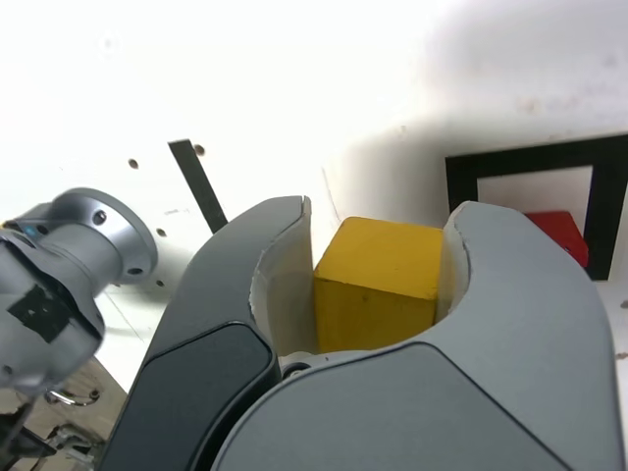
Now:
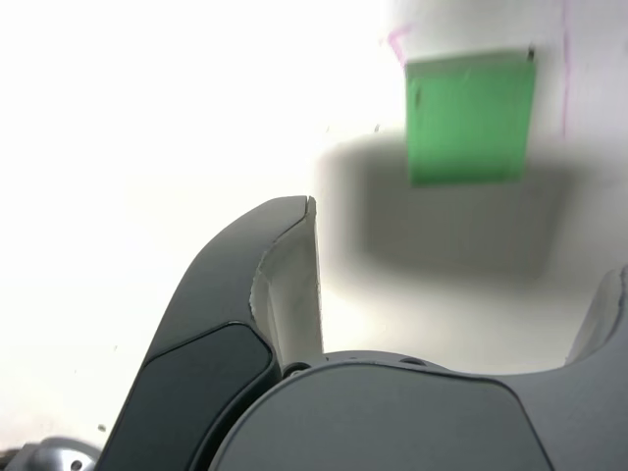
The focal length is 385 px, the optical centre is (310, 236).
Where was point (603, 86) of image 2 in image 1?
out of view
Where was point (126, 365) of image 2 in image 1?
[178, 20]
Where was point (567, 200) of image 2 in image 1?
out of view
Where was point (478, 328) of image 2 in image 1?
out of view
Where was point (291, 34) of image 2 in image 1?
out of view
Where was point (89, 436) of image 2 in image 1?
[116, 183]
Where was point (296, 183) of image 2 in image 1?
out of view
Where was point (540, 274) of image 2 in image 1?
out of view
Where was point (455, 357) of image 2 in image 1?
out of view
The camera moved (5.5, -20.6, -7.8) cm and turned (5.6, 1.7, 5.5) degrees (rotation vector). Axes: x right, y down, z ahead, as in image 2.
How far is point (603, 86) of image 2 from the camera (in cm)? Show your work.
Same point in image 1: out of view, so can't triangulate
Estimated depth ~ 15.2 cm
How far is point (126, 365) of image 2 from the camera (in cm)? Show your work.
Same point in image 1: (178, 20)
Lens distortion: small
With the camera's turn undone = (178, 20) rotated by (-5.6, -1.7, -5.5) degrees = (154, 78)
Parallax in y = 78 - 365 = -287 px
Pixels from centre = 78 - 236 = -158 px
Depth = (focal length * move down - pixels from centre * move ahead) / parallax = (385 * (-20.6) - (-158) * (-7.8)) / (-287) = (-7931 - 1232.4) / (-287) = -9163.4 / (-287) = 31.9 cm
